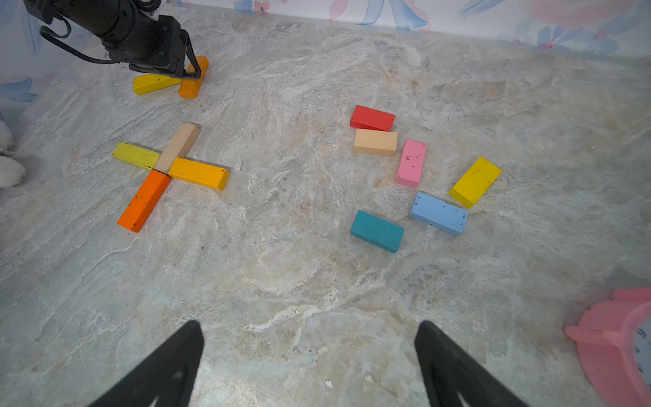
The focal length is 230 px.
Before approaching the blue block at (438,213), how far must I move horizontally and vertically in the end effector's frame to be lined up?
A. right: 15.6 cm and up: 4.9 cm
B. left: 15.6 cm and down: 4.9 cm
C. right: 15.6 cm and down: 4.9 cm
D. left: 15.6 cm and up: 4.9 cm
C
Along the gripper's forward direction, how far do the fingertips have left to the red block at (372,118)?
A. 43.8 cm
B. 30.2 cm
B
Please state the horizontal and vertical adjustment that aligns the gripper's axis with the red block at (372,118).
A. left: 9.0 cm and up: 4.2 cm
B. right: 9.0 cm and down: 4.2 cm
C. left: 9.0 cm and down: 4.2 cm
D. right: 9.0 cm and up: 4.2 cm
D
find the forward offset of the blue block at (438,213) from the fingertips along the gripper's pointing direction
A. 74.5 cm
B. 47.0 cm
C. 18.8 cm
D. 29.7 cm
C
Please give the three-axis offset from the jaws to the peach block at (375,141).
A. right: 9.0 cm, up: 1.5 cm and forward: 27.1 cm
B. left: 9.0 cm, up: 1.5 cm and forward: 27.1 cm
A
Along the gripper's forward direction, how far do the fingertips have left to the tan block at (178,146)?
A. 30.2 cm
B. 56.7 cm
A
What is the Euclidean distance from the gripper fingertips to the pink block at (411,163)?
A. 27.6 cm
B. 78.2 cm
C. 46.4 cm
A
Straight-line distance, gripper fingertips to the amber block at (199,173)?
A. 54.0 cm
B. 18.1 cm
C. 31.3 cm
C
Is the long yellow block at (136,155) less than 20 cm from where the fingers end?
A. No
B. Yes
A
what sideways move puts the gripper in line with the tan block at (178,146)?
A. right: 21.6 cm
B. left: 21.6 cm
B
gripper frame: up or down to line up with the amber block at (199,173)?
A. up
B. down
B
